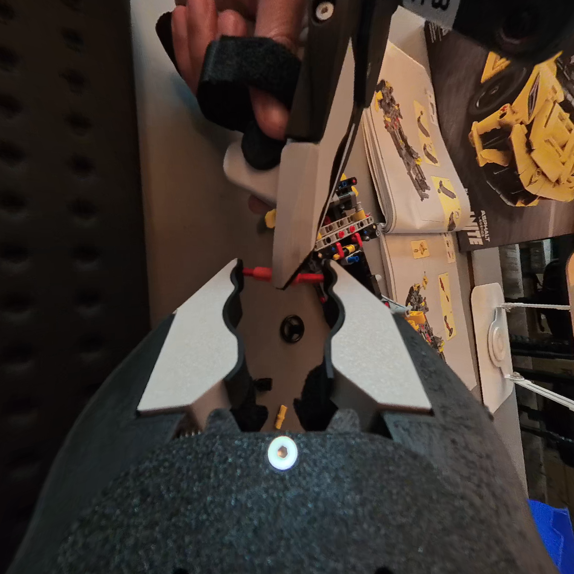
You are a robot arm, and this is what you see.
Distance of the spot at pixel (512, 292) from camera < 130 cm? Return a boolean.
False
Distance of the spot at pixel (368, 277) from camera < 14 cm? Return a boolean.
False
Distance of the spot at pixel (295, 183) from camera < 4 cm? Return a boolean.
False
Distance of the spot at pixel (15, 465) from camera < 7.1 cm? Return a boolean.
False
Distance of the spot at pixel (212, 60) from camera < 4.1 cm? Return a boolean.
False
Distance of the spot at pixel (397, 260) from camera < 20 cm? Return a boolean.
False
